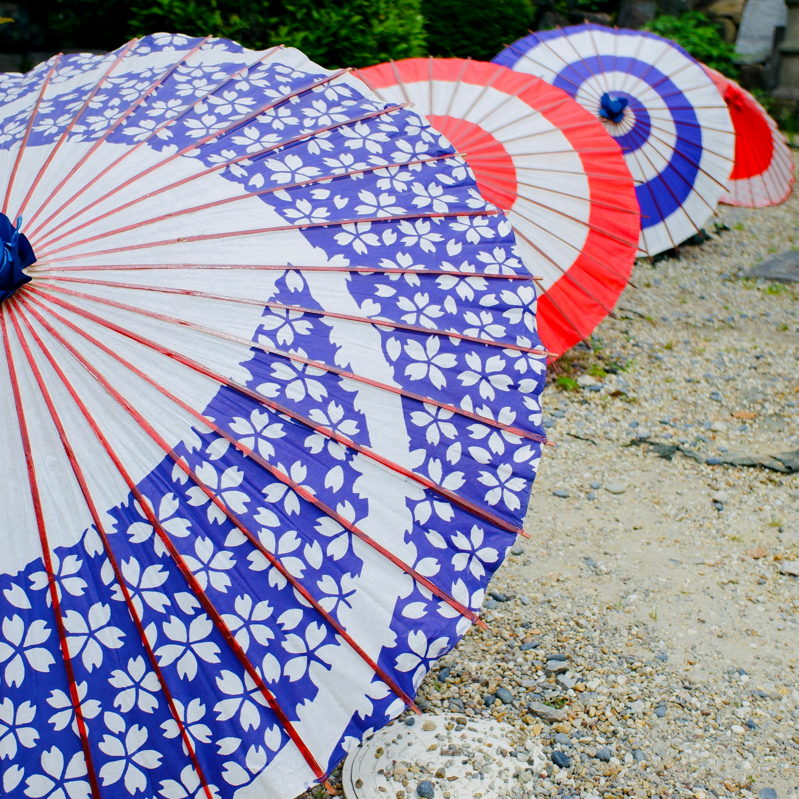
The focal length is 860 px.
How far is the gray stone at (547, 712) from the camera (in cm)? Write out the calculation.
Edge pixels: (527, 706), (565, 719)
True span ≈ 10.6 cm
Apparent span = √((565 - 527)² + (719 - 706)²) = 40 px
Distance from the camera = focal length × true span / apparent span = 860 × 10.6 / 40 = 227.9 cm
